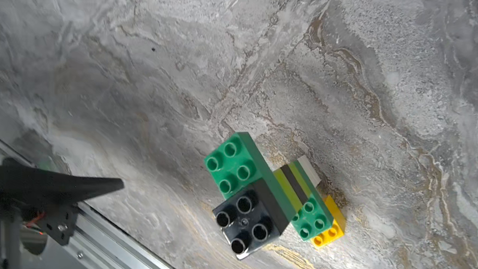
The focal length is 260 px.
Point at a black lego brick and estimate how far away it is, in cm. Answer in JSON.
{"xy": [241, 216], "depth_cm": 14.4}
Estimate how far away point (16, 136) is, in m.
0.463
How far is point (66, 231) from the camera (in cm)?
41.2
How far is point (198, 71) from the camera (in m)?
0.325
